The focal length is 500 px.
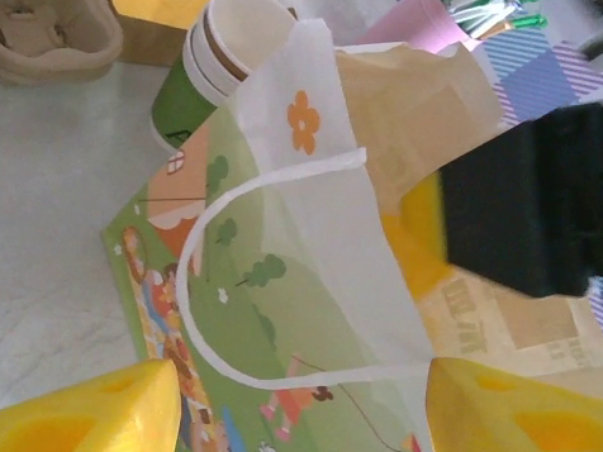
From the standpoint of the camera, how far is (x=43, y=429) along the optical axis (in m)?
0.072

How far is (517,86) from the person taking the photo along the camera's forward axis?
2.505 ft

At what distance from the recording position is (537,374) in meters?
0.262

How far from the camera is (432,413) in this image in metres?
0.093

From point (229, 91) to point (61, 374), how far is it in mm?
222

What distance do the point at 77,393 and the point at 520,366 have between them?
0.245 meters

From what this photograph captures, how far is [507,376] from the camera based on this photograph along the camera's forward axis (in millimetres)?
82

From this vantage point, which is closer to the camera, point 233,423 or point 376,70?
point 376,70

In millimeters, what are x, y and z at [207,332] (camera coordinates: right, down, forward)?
(-54, 61, 289)

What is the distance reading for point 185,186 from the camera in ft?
0.921

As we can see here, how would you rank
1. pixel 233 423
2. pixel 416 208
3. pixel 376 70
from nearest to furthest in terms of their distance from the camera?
pixel 416 208 < pixel 376 70 < pixel 233 423

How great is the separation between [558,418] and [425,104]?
229mm

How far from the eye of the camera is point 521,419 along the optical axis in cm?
7.0

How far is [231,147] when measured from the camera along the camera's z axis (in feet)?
0.798

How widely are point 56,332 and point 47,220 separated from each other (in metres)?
0.080

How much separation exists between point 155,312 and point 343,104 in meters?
0.221

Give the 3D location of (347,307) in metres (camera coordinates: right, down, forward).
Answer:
(0.019, 0.033, 0.205)

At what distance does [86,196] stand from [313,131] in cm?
25.4

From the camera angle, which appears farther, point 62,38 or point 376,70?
point 62,38

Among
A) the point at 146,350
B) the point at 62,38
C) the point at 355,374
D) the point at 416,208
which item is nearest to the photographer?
the point at 355,374

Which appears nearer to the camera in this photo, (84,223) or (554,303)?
(554,303)

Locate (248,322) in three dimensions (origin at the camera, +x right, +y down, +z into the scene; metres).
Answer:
(-0.027, 0.049, 0.257)

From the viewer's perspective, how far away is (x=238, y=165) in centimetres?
24.1
